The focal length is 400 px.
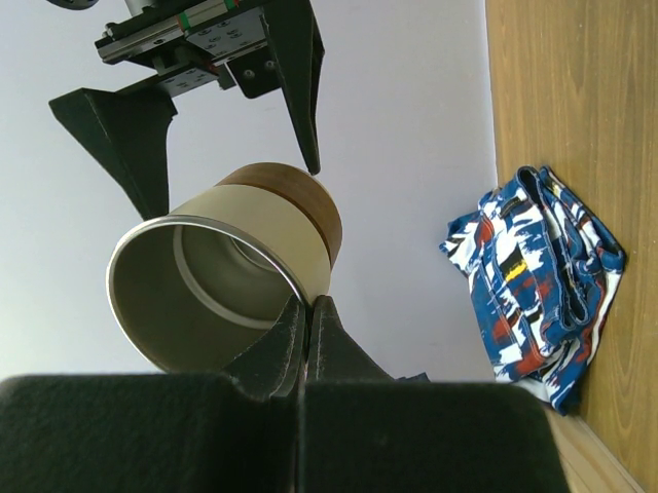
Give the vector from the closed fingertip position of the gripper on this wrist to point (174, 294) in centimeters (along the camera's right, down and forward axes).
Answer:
(-6.3, 0.0, 2.8)

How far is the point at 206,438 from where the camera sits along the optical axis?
0.115ft

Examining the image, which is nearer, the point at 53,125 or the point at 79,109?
the point at 79,109

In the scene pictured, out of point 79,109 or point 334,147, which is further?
point 334,147

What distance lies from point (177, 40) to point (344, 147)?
1.391 feet

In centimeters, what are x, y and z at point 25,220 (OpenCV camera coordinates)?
(-51.1, -5.2, 66.4)

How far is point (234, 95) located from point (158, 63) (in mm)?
403

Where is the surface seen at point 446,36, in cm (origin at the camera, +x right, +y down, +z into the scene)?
(16.2, -30.3, 56.2)

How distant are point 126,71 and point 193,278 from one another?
54.2 cm

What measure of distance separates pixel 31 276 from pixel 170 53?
25.89 inches

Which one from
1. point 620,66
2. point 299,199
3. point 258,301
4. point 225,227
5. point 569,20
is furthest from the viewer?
point 569,20

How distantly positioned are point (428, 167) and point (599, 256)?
331mm

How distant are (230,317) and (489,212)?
408 mm

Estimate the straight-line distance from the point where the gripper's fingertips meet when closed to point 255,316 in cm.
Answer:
5.4

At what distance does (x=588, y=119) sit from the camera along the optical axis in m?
0.34

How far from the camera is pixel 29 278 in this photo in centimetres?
70.0

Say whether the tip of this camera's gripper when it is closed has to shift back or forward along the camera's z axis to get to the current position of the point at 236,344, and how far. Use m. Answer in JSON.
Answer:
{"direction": "forward", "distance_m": 0.033}

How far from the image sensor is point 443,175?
0.62 meters

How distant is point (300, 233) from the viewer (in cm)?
14.8

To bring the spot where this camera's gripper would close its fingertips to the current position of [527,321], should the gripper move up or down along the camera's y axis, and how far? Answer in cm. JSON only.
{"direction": "down", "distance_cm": 5.9}

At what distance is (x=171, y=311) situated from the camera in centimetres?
17.3

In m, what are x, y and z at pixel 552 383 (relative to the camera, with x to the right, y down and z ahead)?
(0.243, 0.145, 0.438)

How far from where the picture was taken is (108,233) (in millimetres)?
665

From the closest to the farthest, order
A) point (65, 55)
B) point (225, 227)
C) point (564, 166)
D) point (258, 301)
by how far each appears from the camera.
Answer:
1. point (225, 227)
2. point (258, 301)
3. point (564, 166)
4. point (65, 55)

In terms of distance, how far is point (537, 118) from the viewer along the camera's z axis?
43.4 centimetres

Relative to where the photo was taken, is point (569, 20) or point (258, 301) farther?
point (569, 20)

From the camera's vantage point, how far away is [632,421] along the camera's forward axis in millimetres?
345
